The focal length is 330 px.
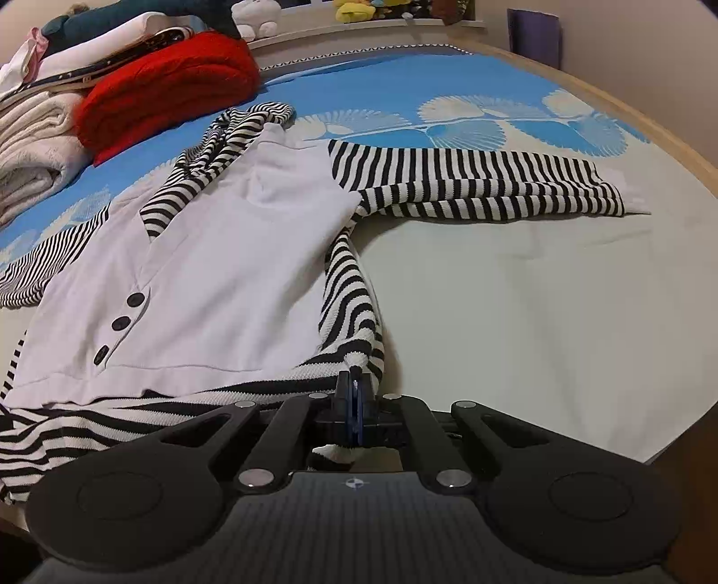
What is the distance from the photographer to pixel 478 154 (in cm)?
37.1

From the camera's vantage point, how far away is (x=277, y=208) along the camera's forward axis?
0.357 m

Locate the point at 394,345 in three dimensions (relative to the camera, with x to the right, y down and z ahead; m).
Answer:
(0.028, 0.029, 0.236)

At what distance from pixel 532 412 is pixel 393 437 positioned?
0.470 ft

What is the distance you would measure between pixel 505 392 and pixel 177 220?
383 mm

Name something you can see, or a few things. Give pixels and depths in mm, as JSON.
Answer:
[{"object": "red sweater", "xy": [170, 85], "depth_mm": 654}, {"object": "blue shell-print cover", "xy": [448, 80], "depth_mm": 674}]

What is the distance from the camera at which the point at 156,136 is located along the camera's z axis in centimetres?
74.6

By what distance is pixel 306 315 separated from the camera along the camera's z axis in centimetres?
25.4

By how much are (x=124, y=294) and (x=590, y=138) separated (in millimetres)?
718

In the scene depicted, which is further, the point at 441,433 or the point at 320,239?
the point at 320,239

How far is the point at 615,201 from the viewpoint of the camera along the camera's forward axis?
0.291 meters

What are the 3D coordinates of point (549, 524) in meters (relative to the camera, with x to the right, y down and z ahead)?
(0.032, 0.036, 0.040)

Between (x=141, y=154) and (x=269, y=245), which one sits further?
(x=141, y=154)

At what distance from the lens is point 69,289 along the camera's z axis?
1.097 feet

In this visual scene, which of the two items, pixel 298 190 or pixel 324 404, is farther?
pixel 298 190

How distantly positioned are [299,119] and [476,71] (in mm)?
541

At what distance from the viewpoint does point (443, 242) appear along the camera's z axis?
0.299 metres

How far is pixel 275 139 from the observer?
1.384 feet
